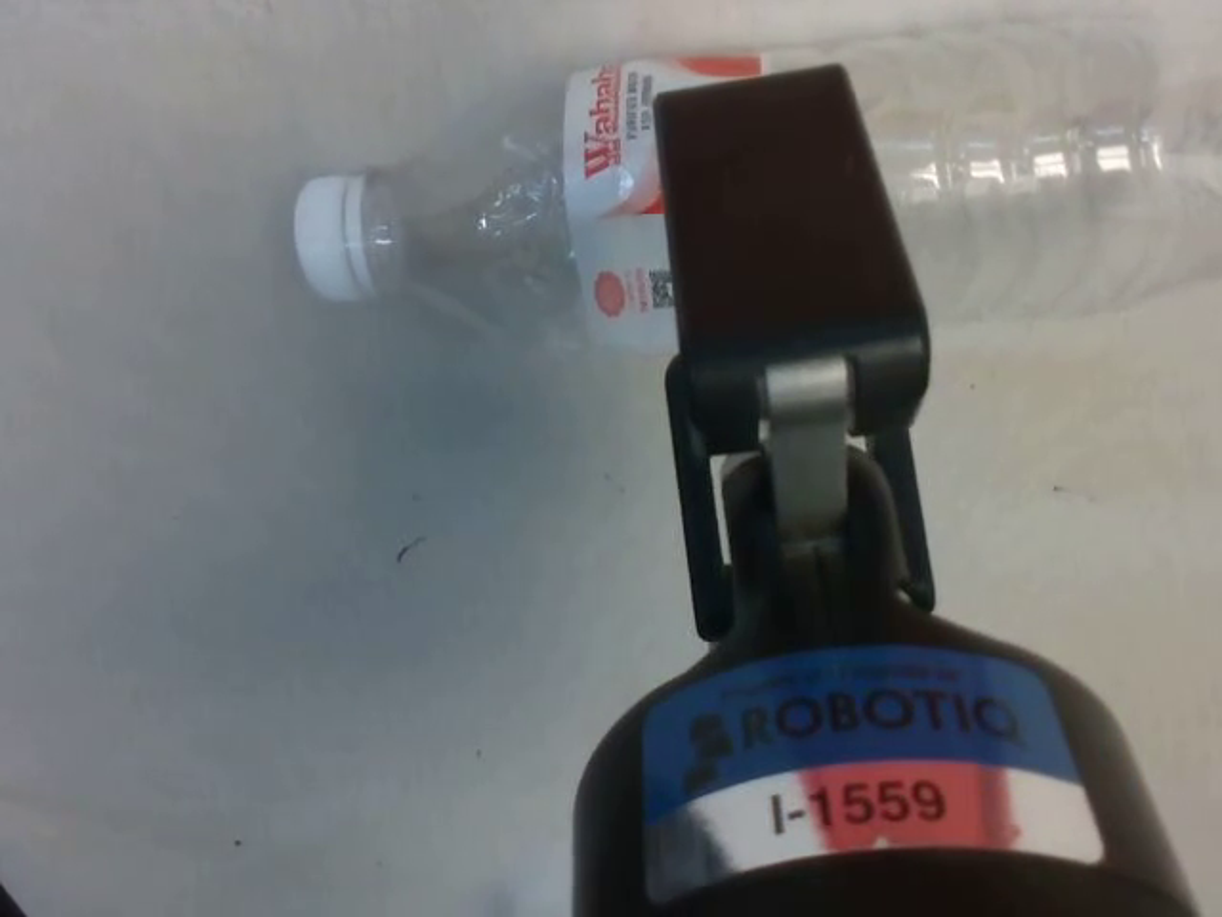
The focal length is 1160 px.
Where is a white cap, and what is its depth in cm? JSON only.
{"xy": [329, 230], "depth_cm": 29.0}
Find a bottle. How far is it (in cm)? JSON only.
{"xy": [1037, 151], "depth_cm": 25.6}
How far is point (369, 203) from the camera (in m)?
0.291
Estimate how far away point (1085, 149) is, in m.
0.255
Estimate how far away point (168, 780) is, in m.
0.501
